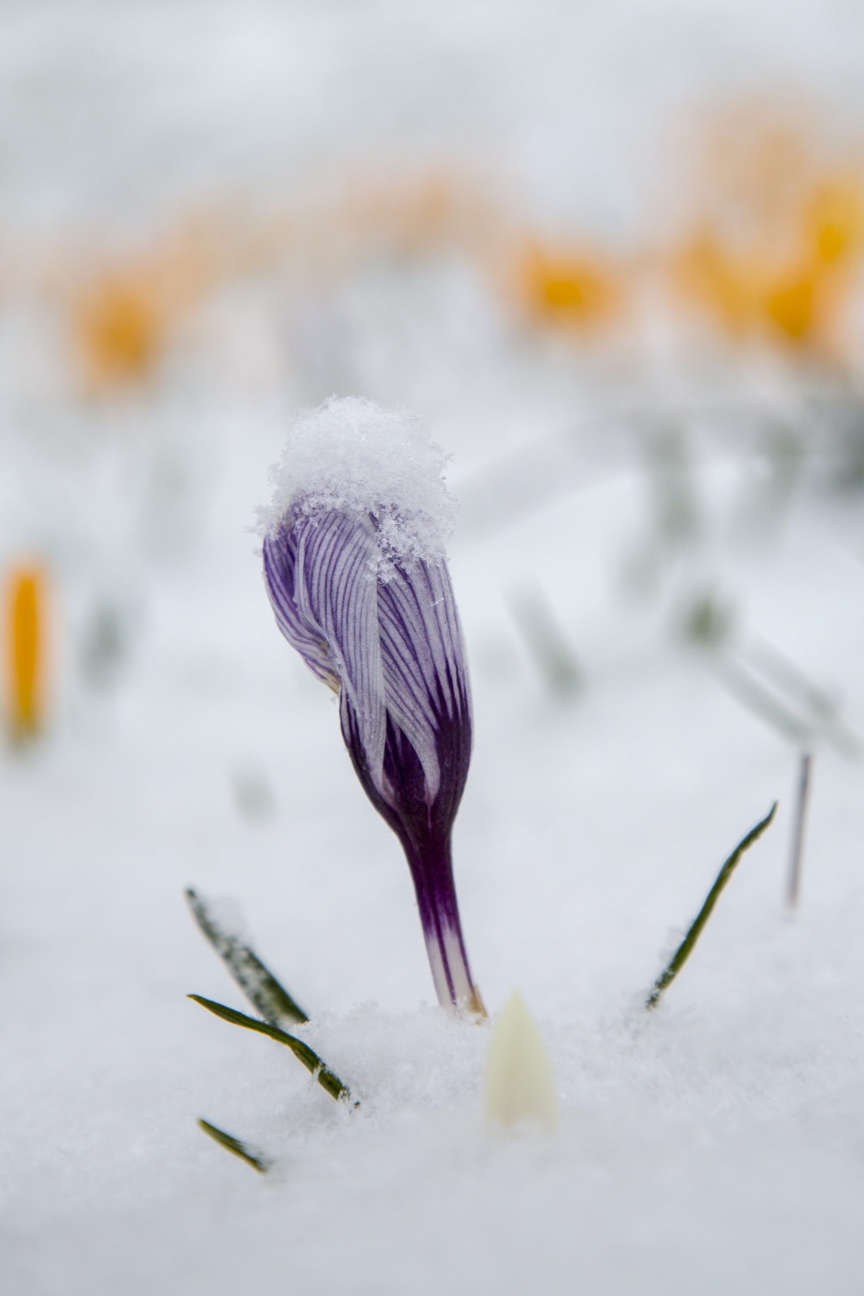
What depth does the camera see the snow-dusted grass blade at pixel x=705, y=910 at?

7.9 inches

